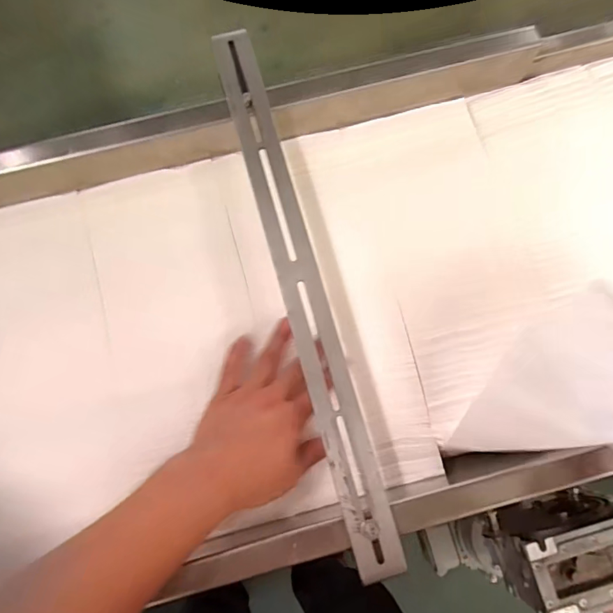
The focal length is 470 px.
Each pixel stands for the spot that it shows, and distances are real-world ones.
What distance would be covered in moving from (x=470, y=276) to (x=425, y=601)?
140.3cm

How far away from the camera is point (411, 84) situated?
1.806 ft

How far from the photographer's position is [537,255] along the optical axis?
0.519 meters

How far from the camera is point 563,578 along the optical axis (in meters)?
0.511

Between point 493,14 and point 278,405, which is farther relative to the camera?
point 493,14

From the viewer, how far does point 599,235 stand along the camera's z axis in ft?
1.741

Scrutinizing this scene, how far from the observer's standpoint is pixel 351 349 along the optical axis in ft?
1.635

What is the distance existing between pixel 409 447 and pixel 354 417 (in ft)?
0.297

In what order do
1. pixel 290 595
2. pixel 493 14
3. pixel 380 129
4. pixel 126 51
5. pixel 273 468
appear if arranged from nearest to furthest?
pixel 273 468 → pixel 380 129 → pixel 290 595 → pixel 493 14 → pixel 126 51

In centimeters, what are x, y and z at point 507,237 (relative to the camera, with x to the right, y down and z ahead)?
(22.5, -7.7, 52.5)

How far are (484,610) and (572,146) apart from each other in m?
1.511

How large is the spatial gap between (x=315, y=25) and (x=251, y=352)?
179.0 centimetres

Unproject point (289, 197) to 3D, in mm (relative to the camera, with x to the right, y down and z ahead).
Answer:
(-17, -109, 473)

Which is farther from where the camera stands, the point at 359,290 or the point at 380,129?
the point at 380,129

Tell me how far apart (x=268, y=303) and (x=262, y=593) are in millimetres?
874

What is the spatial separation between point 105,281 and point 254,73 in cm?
27.4

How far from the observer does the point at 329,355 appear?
17.12 inches

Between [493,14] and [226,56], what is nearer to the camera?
[226,56]

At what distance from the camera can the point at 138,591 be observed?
0.332 meters

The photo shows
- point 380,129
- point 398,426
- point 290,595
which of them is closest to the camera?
point 398,426

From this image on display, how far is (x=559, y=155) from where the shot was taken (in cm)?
55.9

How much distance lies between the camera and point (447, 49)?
52.6cm

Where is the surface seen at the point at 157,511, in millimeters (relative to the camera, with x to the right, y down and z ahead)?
(-113, 155, 354)
